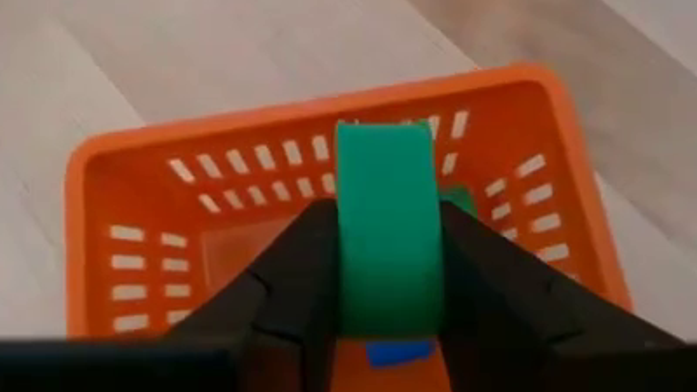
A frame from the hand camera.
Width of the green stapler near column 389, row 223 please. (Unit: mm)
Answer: ~17 millimeters
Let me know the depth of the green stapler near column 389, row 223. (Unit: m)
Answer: ~0.09 meters
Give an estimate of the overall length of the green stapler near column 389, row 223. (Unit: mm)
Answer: ~36 millimeters
